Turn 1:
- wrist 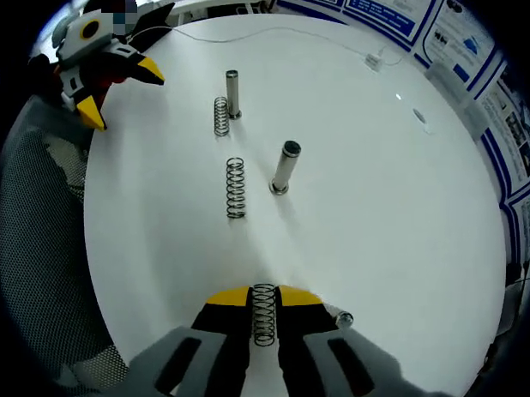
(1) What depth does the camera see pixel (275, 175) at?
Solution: 14.4cm
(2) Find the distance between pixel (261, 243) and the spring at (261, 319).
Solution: 6.4cm
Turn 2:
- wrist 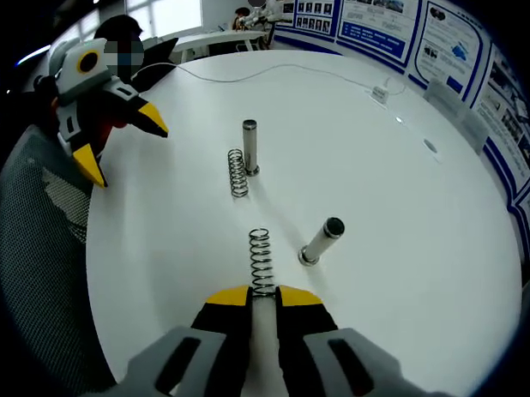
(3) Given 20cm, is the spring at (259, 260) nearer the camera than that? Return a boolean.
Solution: true
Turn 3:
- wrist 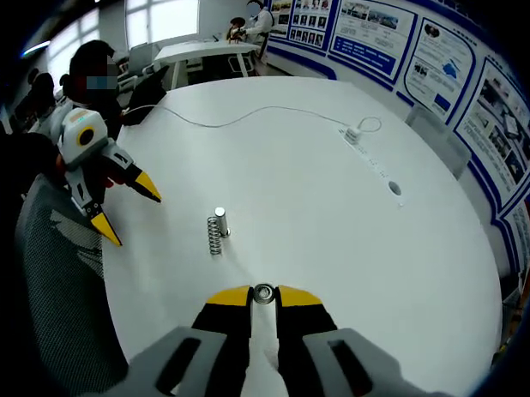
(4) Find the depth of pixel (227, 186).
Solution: 29.9cm
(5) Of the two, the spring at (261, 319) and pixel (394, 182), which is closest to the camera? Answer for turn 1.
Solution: the spring at (261, 319)
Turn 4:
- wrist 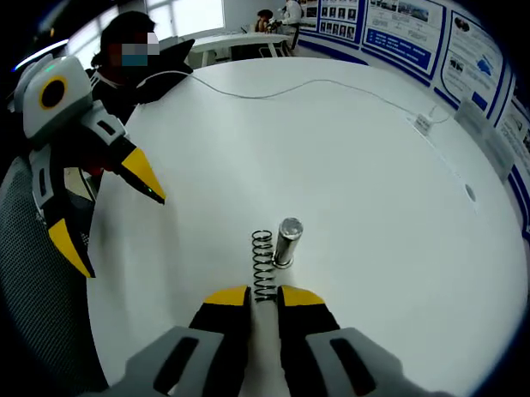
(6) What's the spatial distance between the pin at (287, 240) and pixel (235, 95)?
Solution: 30.4cm
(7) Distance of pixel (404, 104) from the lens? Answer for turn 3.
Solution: 134.8cm
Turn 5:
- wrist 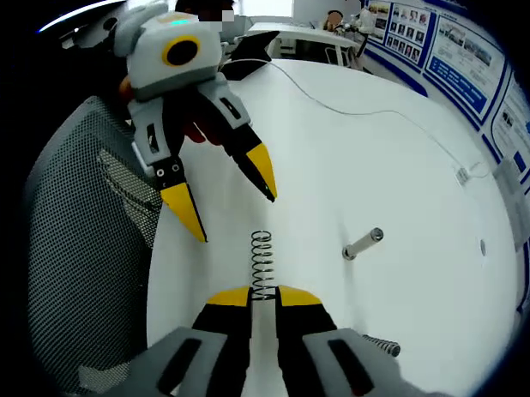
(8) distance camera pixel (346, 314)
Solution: 13.9cm
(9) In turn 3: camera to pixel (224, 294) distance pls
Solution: 8.6cm
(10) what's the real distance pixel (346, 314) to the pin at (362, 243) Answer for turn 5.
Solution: 7.6cm
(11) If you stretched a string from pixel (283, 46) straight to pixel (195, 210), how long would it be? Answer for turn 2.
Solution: 407.8cm
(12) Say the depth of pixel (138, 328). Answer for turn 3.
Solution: 14.8cm
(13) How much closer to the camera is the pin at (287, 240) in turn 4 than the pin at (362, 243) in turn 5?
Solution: 5.4cm
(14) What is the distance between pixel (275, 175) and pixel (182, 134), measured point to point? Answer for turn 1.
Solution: 11.8cm
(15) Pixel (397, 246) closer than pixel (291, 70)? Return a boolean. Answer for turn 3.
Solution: true
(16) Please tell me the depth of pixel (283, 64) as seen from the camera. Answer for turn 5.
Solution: 46.0cm
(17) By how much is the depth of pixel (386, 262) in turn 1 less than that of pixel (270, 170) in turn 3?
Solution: 18.4cm
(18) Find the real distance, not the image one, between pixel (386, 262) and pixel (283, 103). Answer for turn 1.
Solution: 21.9cm
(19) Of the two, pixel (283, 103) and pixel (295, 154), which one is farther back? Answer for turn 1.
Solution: pixel (283, 103)
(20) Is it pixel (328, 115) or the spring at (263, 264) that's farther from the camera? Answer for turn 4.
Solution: pixel (328, 115)
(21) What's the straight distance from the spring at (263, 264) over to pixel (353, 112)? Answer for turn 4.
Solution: 28.9cm
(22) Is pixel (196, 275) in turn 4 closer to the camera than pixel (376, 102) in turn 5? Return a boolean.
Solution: true
